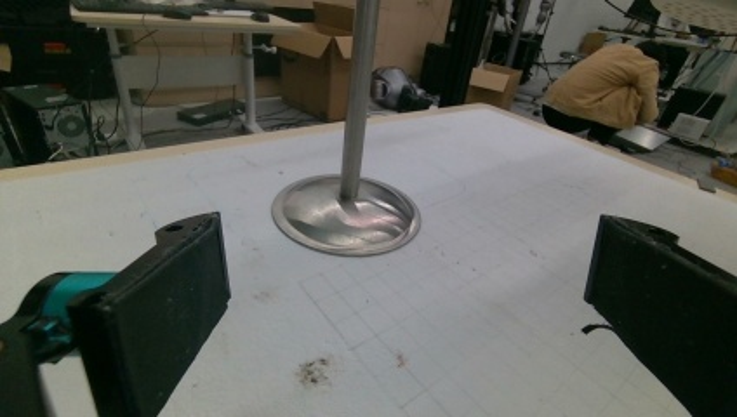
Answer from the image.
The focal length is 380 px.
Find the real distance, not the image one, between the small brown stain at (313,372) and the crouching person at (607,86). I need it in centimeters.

254.9 centimeters.

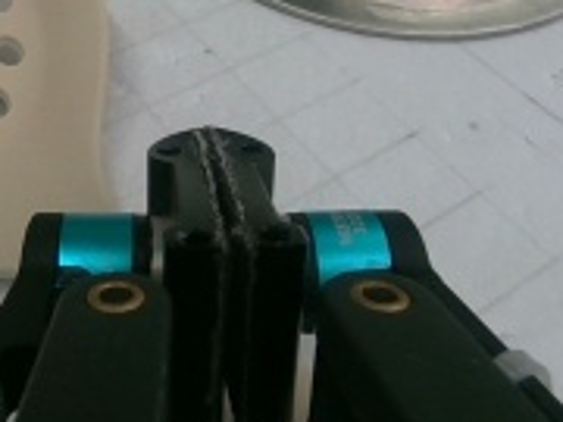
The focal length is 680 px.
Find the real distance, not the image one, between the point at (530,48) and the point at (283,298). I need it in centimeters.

13.8 centimeters.

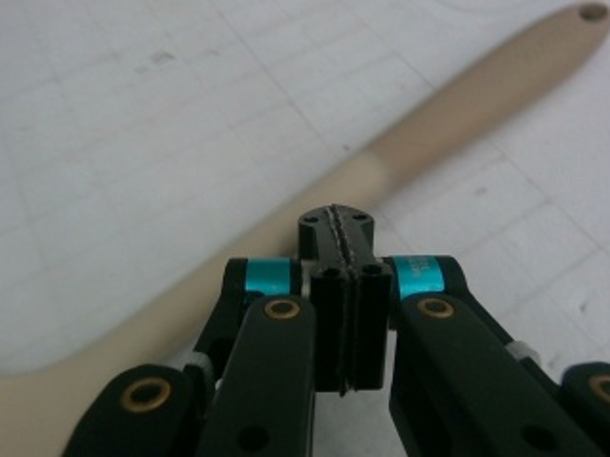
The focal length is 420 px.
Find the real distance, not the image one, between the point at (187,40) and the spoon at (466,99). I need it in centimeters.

10.9 centimeters.

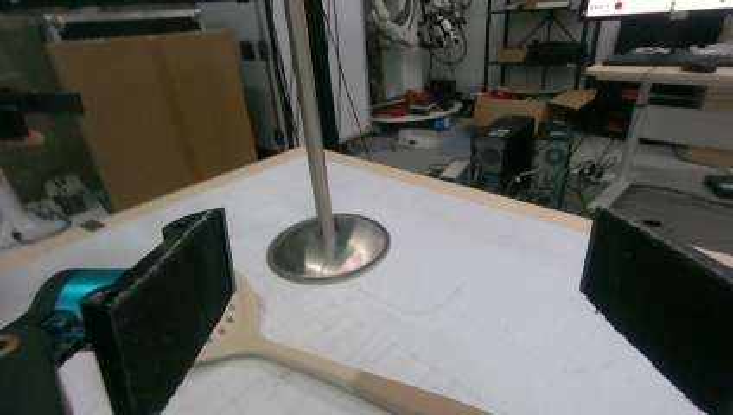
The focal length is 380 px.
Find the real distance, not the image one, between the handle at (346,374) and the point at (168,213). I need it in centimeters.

43.0 centimeters.

